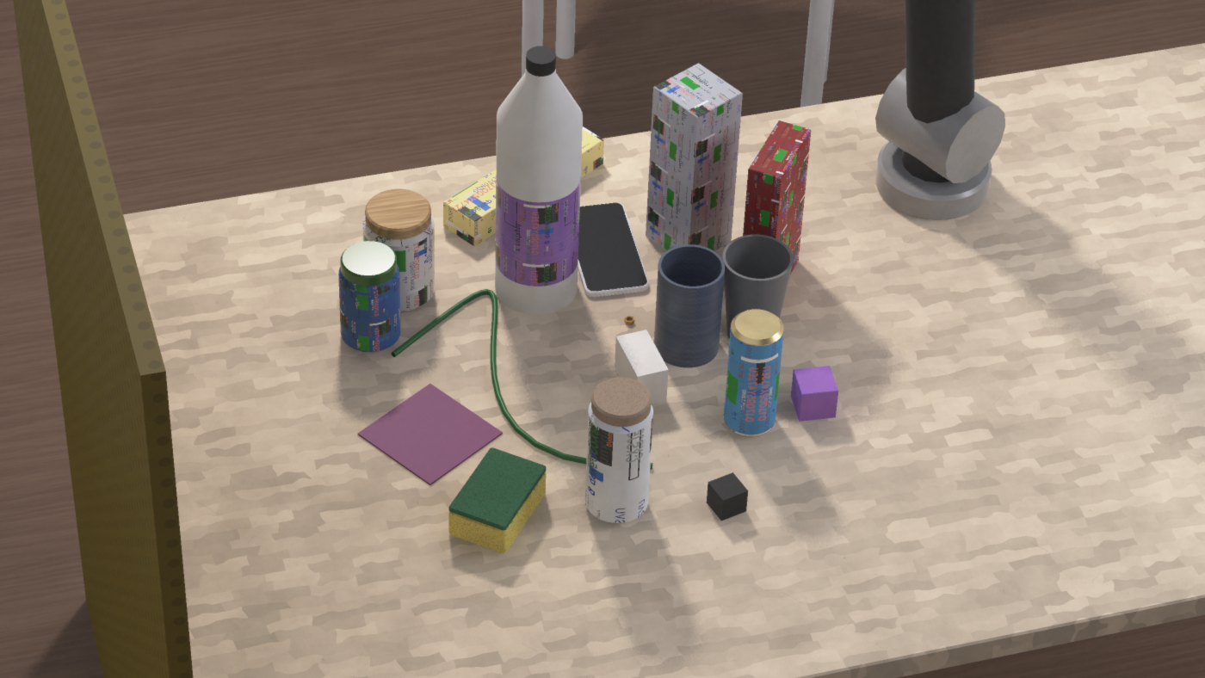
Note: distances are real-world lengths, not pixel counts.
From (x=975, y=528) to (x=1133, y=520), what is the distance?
0.161 m

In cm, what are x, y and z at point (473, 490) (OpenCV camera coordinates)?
(-12.6, 14.9, 299.4)

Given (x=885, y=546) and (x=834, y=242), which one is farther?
(x=834, y=242)

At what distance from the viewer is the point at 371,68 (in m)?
4.550

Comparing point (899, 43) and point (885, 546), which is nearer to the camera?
point (885, 546)

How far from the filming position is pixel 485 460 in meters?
3.026

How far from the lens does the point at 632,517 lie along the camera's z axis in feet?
9.890

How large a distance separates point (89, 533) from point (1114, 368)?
1152mm

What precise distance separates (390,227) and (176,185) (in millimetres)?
1235

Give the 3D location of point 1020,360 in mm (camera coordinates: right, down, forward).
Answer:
(440, 22, 3217)

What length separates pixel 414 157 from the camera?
4398mm

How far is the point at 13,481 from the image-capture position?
3890mm

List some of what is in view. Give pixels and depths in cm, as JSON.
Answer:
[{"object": "sponge", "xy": [497, 500], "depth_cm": 298.6}, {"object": "cup", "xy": [756, 275], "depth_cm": 321.7}]

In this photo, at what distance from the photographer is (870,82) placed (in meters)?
4.562

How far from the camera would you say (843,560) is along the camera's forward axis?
2994 millimetres

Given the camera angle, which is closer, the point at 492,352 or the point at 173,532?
the point at 173,532

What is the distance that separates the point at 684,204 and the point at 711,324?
0.164 metres

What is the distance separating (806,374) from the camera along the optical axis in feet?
10.280
